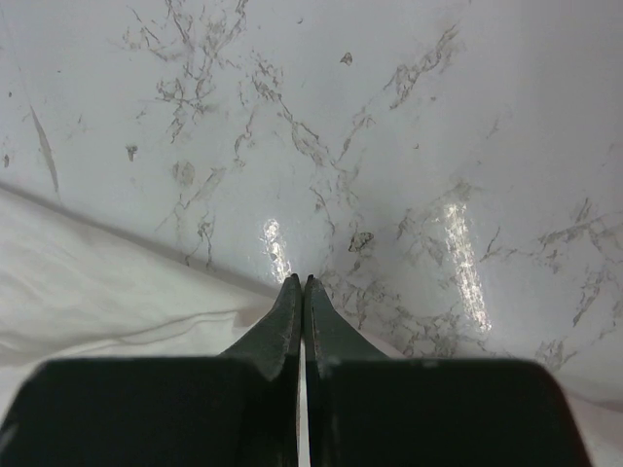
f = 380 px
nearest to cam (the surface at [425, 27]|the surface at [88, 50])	the surface at [425, 27]
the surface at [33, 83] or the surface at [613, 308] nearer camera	the surface at [613, 308]
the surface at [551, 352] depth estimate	16.6 centimetres
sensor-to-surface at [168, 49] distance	18.6 centimetres
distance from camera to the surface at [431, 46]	15.9 centimetres
